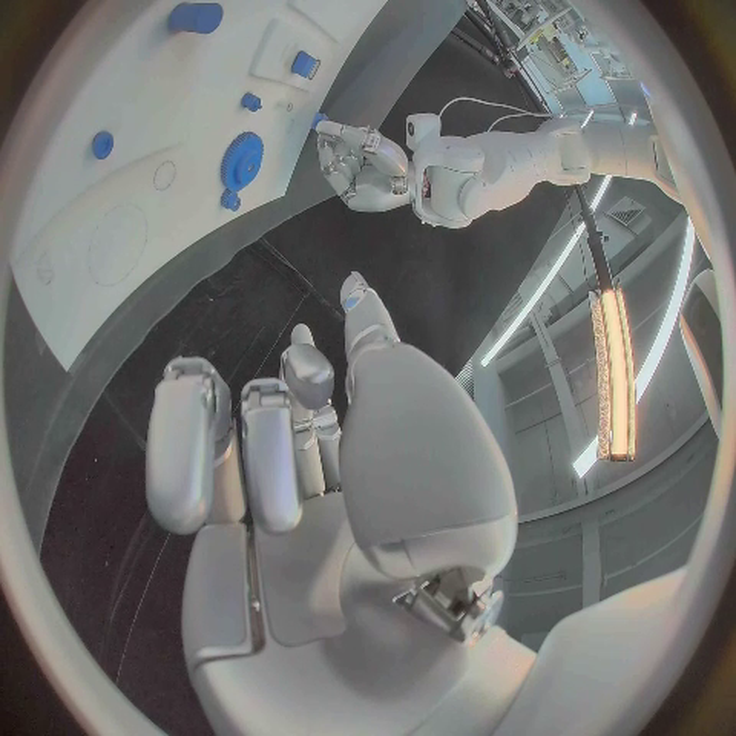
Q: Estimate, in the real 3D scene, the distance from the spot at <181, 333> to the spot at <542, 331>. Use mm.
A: That's roughly 3294mm.
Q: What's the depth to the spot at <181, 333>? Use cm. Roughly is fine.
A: Approximately 58cm.
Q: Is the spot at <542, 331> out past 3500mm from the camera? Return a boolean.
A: False
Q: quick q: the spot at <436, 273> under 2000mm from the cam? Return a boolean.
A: True
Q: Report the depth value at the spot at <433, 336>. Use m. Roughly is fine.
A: 1.26m, roughly.
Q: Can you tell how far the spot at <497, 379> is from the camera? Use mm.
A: It's about 2531mm away.
